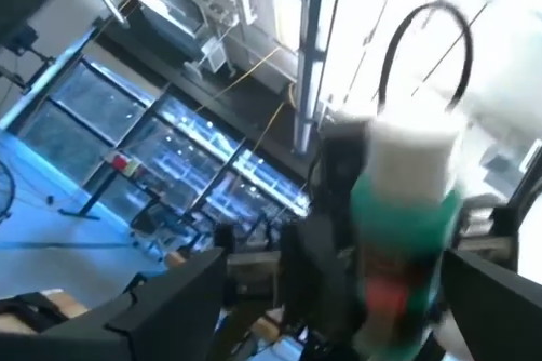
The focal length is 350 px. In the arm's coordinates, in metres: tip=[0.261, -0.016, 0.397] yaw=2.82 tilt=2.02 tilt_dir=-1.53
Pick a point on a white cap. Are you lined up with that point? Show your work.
White cap: pixel (414, 144)
Going straight down, the gripper lands at: (342, 259)
Gap right in the image ≈ -0.003 m
Gap up in the image ≈ -0.024 m, ignoring height (the point only appears above the landing spot because of the viewpoint)
Image right, in the arm's axes = (cos(yaw), sin(yaw)) = (cos(2.82), sin(2.82)) = (-0.949, 0.316)
Image up, in the arm's axes = (-sin(yaw), cos(yaw)) = (-0.316, -0.949)
Move = gap right * image right + gap up * image up = -0.003 * (-0.949, 0.316) + (-0.024) * (-0.316, -0.949) = (0.010, 0.022) m
Target = tip + move = (0.261, -0.016) + (0.010, 0.022) = (0.271, 0.006) m
Distance to move = sqrt(0.010^2 + 0.022^2) = 0.024 m
Lined up (within 0.02 m)? 0.024 >= 0.02, so no
